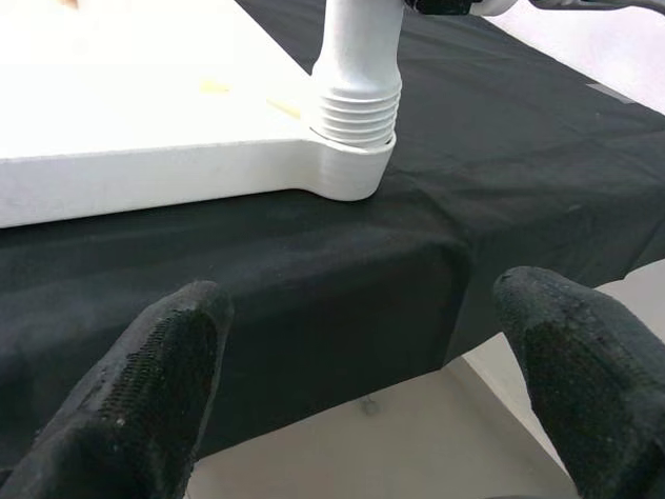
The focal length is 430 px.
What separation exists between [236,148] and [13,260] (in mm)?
118

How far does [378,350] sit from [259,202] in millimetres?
116

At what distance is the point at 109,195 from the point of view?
0.222 metres

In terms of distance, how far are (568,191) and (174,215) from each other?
29.3 centimetres

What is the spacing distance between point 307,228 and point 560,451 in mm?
186

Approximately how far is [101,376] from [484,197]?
0.283 meters

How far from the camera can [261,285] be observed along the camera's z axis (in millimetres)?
212

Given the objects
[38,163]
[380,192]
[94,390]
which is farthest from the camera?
[380,192]

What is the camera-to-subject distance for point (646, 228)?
378 mm

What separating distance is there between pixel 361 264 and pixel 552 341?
0.161m

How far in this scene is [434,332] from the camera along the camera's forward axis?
28.5 cm

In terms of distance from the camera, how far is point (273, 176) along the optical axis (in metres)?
0.256

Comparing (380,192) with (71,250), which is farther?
(380,192)

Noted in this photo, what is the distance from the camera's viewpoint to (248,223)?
0.241 m

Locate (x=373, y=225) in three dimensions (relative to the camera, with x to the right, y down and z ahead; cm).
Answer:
(2.5, -1.4, 25.7)

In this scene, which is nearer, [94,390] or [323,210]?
[94,390]

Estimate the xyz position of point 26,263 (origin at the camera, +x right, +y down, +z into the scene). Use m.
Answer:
(-0.141, 0.007, 0.198)

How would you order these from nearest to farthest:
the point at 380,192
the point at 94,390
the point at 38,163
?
the point at 94,390
the point at 38,163
the point at 380,192

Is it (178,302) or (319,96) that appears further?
(319,96)

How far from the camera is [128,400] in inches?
2.46

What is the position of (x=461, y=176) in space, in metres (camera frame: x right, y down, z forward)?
(0.097, -0.055, 0.320)

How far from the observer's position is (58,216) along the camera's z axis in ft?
0.709

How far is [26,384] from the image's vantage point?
0.174 m
